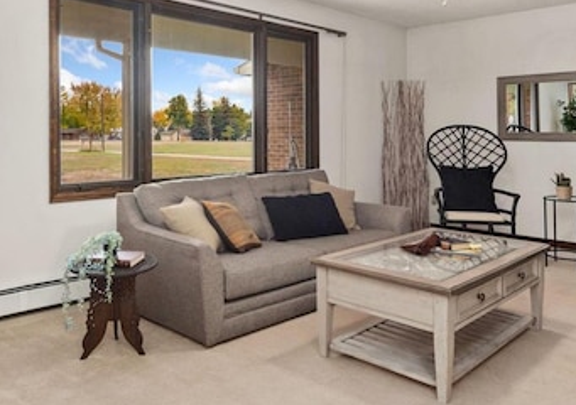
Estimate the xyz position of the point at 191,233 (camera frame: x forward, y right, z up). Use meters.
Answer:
(3.37, -0.60, -0.19)

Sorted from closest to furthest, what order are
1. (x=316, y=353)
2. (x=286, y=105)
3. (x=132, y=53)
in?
(x=316, y=353)
(x=132, y=53)
(x=286, y=105)

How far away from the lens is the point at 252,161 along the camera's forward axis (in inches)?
199

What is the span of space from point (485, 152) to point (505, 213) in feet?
3.48

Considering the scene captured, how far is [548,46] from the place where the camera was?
560 centimetres

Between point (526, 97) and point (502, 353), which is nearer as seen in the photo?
point (502, 353)

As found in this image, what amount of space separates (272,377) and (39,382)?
1097mm

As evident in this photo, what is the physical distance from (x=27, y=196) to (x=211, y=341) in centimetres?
158

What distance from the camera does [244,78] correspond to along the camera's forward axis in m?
4.88

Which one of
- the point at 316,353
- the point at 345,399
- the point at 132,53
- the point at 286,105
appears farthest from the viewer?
the point at 286,105

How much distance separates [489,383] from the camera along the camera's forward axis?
8.69 ft

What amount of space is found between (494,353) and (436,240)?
0.65 metres

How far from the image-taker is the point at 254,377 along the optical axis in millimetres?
2673

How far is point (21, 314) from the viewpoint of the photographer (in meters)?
3.46

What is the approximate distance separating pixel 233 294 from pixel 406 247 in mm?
1006

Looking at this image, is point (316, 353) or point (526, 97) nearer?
point (316, 353)

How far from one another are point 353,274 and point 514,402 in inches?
34.2

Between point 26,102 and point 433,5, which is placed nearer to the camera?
point 26,102

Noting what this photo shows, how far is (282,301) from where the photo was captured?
134 inches

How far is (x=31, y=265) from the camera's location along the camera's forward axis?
352cm

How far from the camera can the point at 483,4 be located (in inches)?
212

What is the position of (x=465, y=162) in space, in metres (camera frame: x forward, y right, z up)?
(6.27, 2.00, 0.47)

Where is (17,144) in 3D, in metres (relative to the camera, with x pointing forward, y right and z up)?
(3.37, -1.74, 0.38)
